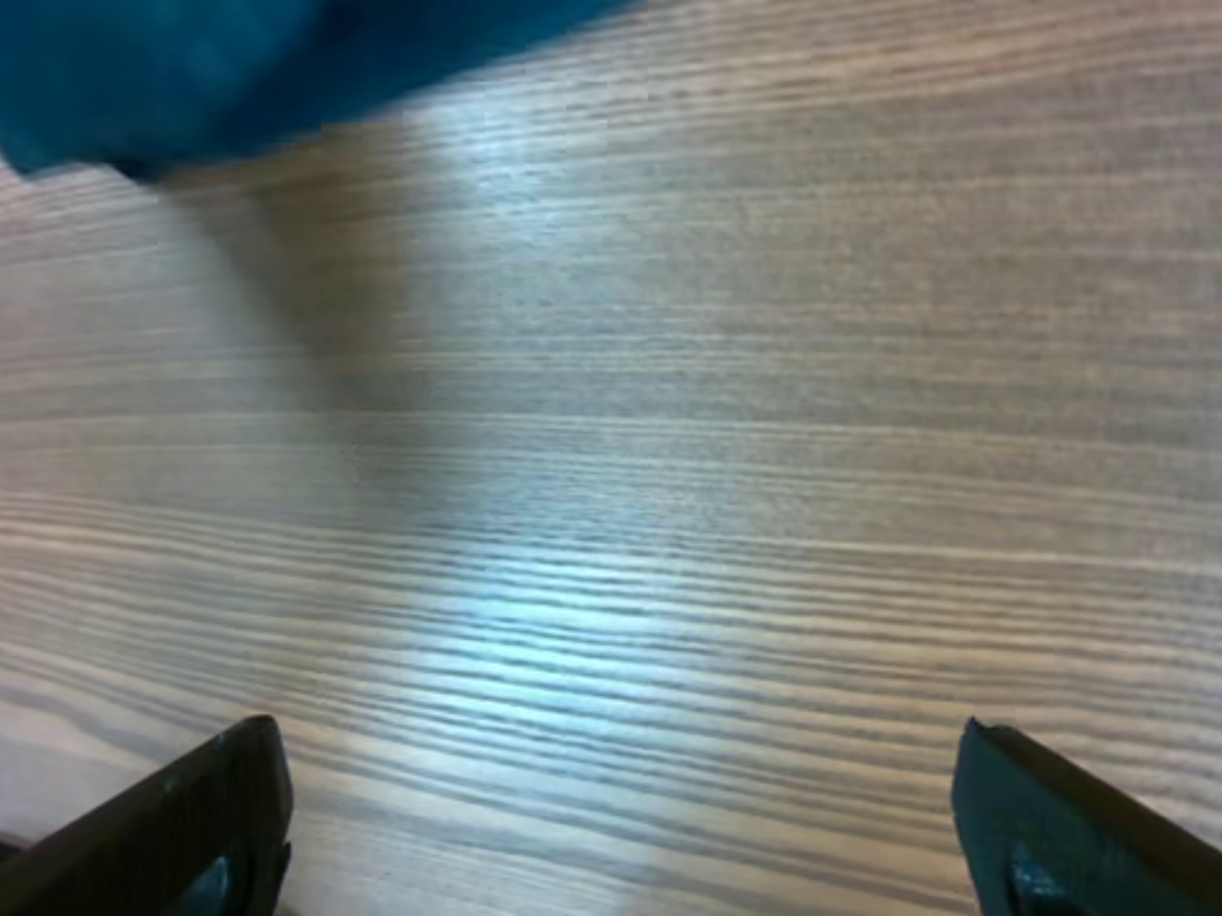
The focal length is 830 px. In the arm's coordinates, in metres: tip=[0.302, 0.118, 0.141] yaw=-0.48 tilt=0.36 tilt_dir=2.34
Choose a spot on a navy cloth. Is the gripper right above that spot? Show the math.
Navy cloth: pixel (151, 88)
Going straight down, the gripper lands at: (829, 422)
Offset right in the picture ≈ -0.224 m
Offset up in the picture ≈ 0.093 m
Picture right, in the arm's axes = (cos(yaw), sin(yaw)) = (cos(-0.48), sin(-0.48)) = (0.887, -0.462)
Picture up, in the arm's axes = (-sin(yaw), cos(yaw)) = (0.462, 0.887)
Move = offset right * picture right + offset up * picture up = -0.224 * (0.887, -0.462) + 0.093 * (0.462, 0.887) = (-0.156, 0.186) m
Goal = tip + move = (0.302, 0.118) + (-0.156, 0.186) = (0.146, 0.304) m
Length of the move = sqrt((-0.156)^2 + 0.186^2) = 0.243 m
Lined up (within 0.02 m)? 0.243 >= 0.02, so no
